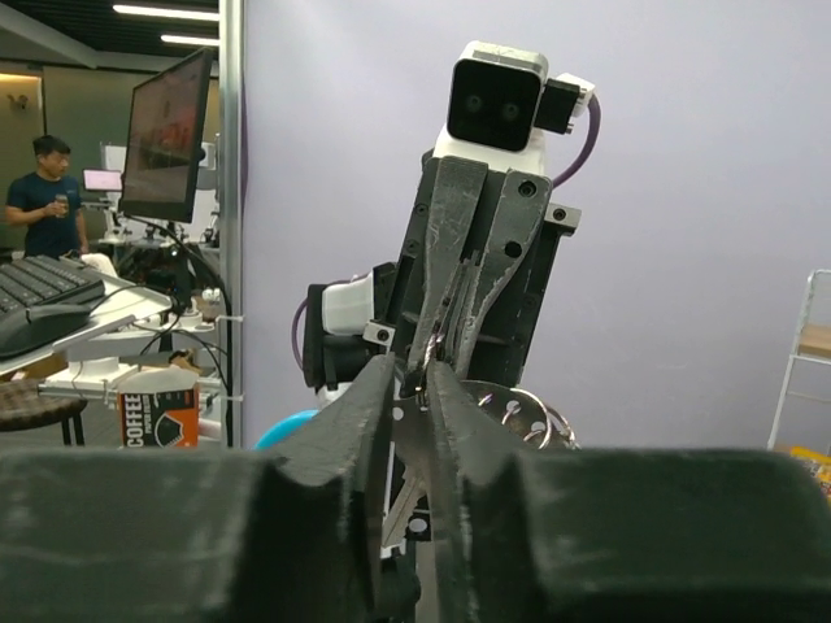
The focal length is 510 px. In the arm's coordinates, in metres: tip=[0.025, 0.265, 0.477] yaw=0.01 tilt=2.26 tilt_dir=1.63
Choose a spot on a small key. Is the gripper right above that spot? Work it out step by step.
Small key: at (413, 489)
Going straight down, the gripper lands at: (404, 425)
Offset right in the image ≈ 0.004 m
Offset up in the image ≈ 0.002 m
Image right, in the arm's axes = (cos(yaw), sin(yaw)) = (cos(0.01), sin(0.01)) = (1.000, 0.010)
Image up, in the arm's axes = (-sin(yaw), cos(yaw)) = (-0.010, 1.000)
Move = offset right × image right + offset up × image up = 0.004 × (1.000, 0.010) + 0.002 × (-0.010, 1.000) = (0.004, 0.002) m
Goal = tip + move = (0.025, 0.265) + (0.004, 0.002) = (0.029, 0.267) m
Length of the move = √(0.004² + 0.002²) = 0.004 m
Lined up (within 0.02 m)? 0.004 < 0.02, so yes
